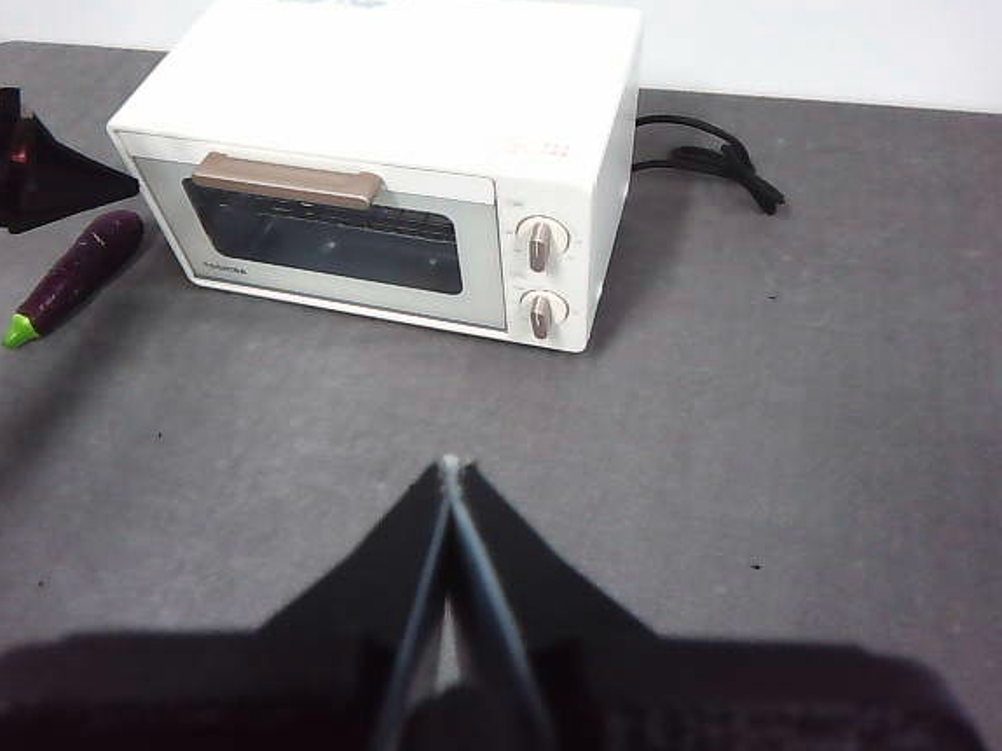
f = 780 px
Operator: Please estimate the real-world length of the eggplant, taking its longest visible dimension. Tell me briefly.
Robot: I'd say 0.174 meters.
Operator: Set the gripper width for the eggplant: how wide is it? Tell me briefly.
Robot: About 0.042 meters across.
